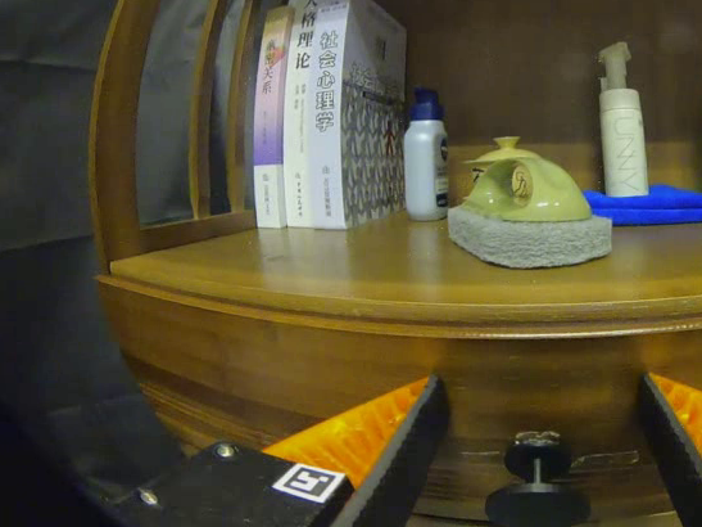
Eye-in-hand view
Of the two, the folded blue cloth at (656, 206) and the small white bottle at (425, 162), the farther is the small white bottle.
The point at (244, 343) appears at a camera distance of 19.5 centimetres.
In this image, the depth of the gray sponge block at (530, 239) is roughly 18.9 centimetres.
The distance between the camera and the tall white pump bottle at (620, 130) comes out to 31.8 centimetres.
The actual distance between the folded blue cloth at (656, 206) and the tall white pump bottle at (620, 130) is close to 11.5 centimetres.
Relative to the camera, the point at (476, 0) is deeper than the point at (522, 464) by 27.9 centimetres.
